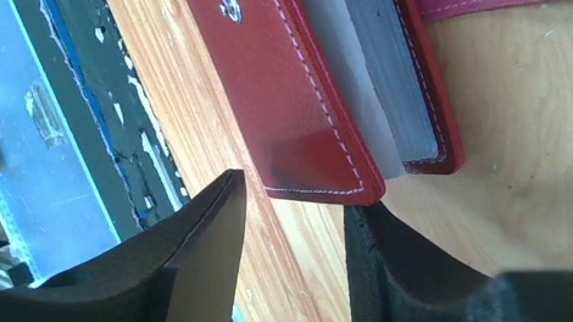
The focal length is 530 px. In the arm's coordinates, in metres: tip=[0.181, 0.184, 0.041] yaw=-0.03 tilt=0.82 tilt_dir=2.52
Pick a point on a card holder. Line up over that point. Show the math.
Card holder: at (306, 120)
Going straight down, the gripper lands at: (290, 182)
Offset right in the image ≈ 0.017 m
Offset up in the image ≈ 0.030 m
Image right, in the arm's axes = (cos(yaw), sin(yaw)) = (cos(-0.03), sin(-0.03)) = (1.000, -0.030)
Image up, in the arm's axes = (-sin(yaw), cos(yaw)) = (0.030, 1.000)
Move = offset right × image right + offset up × image up = 0.017 × (1.000, -0.030) + 0.030 × (0.030, 1.000) = (0.018, 0.029) m
New position = tip + move = (0.181, 0.184) + (0.018, 0.029) = (0.199, 0.213) m
Distance to move = √(0.018² + 0.029²) = 0.034 m
Already lined up (within 0.02 m)? 0.034 ≥ 0.02, so no
